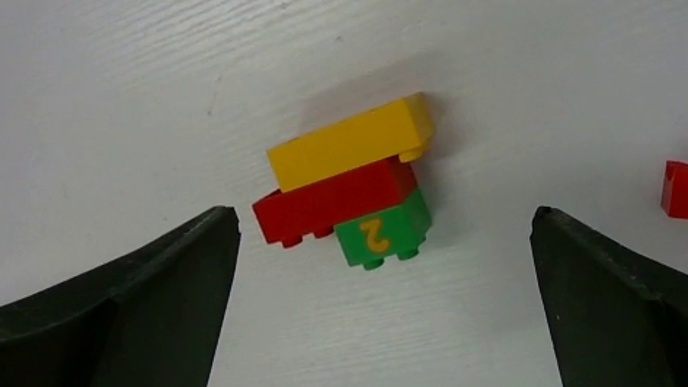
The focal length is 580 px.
If you spun the picture half a turn, which of the yellow brick seen at [397, 127] or the small green brick seen at [392, 230] would sit higher in the frame?
=> The small green brick
If the photo were rotated 90 degrees clockwise, which would be further left: the yellow brick seen at [397, 127] or the small green brick seen at [392, 230]?
=> The small green brick
